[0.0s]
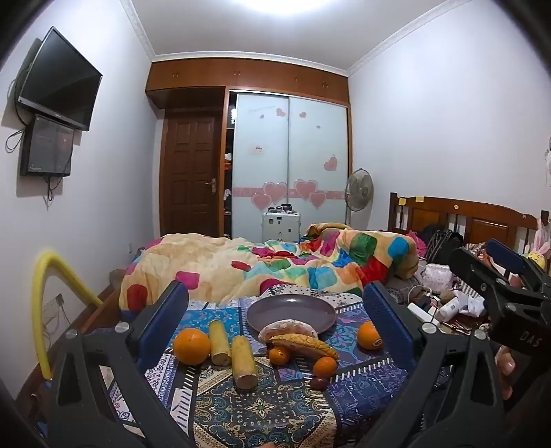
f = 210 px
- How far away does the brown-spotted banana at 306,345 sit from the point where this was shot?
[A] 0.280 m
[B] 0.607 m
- [A] 0.280 m
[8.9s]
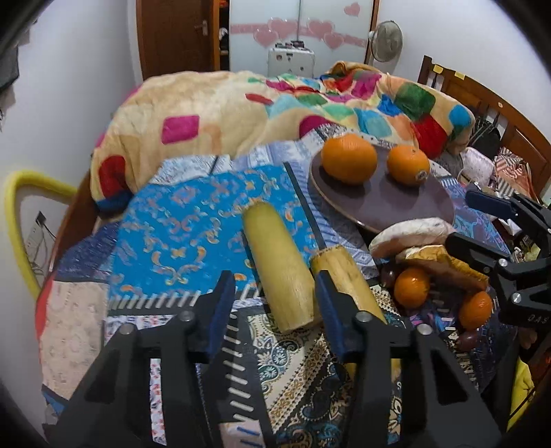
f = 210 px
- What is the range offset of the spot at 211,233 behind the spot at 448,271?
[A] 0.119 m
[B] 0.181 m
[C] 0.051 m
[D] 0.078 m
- [D] 0.078 m
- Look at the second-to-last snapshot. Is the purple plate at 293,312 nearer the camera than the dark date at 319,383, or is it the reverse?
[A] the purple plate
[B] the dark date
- [B] the dark date
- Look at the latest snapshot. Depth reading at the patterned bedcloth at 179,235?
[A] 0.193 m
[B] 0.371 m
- [A] 0.193 m
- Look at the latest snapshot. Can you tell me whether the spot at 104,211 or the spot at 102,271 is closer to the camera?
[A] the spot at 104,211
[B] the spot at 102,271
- [B] the spot at 102,271
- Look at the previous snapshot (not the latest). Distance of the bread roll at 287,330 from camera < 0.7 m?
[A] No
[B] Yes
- [B] Yes
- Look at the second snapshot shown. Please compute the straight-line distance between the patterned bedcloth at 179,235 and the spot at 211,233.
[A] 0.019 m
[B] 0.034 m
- [B] 0.034 m
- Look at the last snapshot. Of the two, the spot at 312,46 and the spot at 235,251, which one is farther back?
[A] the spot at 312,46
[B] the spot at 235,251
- [A] the spot at 312,46
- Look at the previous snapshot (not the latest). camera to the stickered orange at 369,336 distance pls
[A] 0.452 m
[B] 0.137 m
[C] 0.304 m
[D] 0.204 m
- [C] 0.304 m
